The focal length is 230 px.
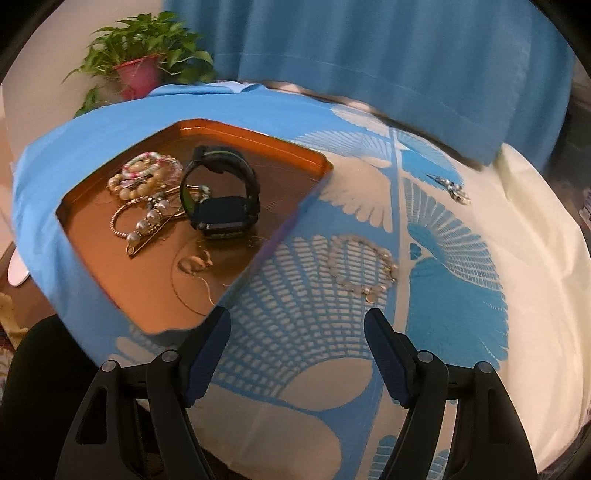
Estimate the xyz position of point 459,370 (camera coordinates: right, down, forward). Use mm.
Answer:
(63, 47, 62)

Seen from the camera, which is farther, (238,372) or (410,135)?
(410,135)

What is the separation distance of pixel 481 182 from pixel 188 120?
2.041 feet

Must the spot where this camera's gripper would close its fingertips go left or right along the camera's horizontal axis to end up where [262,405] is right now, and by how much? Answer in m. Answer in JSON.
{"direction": "left", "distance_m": 0.019}

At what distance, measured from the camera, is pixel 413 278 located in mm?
172

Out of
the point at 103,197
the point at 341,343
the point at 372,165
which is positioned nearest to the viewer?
the point at 341,343

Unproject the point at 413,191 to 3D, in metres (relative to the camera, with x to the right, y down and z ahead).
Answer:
(0.157, -0.078, 0.269)

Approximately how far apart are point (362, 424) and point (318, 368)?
4.5cm

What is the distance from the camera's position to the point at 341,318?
0.465 ft

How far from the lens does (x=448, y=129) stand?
402 millimetres

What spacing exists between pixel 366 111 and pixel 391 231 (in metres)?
0.50

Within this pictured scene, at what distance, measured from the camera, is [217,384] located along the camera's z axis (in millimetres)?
103

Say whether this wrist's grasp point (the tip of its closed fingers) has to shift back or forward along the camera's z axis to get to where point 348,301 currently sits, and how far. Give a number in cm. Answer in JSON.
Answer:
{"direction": "forward", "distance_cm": 2.2}

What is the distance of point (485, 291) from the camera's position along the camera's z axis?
0.17 m

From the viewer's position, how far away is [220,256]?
6.27 inches

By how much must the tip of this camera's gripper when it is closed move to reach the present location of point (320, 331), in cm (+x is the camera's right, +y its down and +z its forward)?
(1.4, 1.4, 0.5)

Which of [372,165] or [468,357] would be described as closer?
[468,357]

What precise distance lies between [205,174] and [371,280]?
199 millimetres

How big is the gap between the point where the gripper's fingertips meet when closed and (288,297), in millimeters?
19

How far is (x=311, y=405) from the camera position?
0.339ft

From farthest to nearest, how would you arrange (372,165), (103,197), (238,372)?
(372,165)
(103,197)
(238,372)

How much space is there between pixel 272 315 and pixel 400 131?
1.785ft

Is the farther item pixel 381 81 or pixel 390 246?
pixel 381 81

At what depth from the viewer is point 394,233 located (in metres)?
0.20

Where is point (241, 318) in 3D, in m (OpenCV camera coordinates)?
(-0.033, 0.042, 0.131)

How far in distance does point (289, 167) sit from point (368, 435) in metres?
0.26

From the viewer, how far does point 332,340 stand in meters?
0.13
